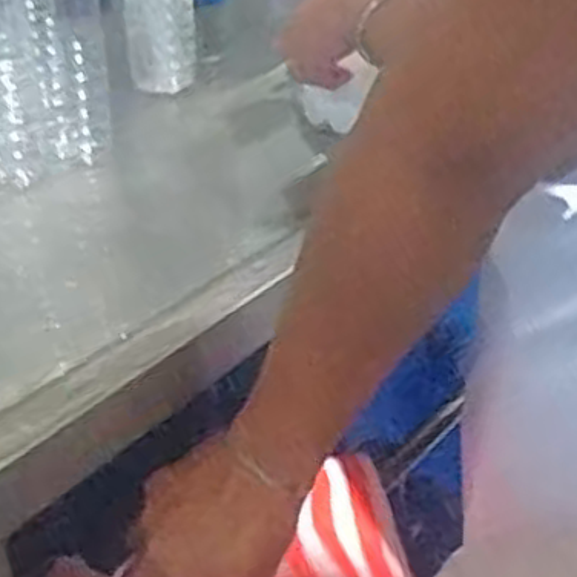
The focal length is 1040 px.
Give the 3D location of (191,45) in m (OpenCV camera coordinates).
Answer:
(-0.094, -0.235, 0.997)

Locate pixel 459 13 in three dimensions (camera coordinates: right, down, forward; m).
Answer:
(0.063, -0.102, 0.381)

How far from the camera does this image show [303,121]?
915 millimetres

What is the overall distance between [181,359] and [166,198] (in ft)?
0.89

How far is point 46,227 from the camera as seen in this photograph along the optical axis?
31.35 inches

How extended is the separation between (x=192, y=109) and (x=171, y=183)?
0.14 metres

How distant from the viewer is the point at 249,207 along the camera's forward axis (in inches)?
34.47

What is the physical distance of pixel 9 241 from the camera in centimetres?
78.0

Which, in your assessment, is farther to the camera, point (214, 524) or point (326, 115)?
point (326, 115)

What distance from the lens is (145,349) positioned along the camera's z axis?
613mm

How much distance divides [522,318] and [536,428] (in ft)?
0.27

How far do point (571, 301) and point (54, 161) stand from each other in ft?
1.43

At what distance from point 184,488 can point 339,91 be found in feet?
1.29

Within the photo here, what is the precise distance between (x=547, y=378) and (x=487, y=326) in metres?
0.06

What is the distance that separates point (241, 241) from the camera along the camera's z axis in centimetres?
73.1

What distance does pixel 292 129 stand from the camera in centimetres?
91.3

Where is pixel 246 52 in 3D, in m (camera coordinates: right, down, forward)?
(-0.061, -0.343, 1.506)

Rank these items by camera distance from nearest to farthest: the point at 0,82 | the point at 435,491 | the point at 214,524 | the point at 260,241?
the point at 214,524
the point at 260,241
the point at 0,82
the point at 435,491

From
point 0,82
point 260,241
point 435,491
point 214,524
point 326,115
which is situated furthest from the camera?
point 435,491

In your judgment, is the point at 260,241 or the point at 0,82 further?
the point at 0,82

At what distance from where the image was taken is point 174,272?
0.71 metres

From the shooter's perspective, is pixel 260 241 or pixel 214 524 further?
pixel 260 241

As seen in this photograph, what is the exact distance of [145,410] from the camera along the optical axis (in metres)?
0.60
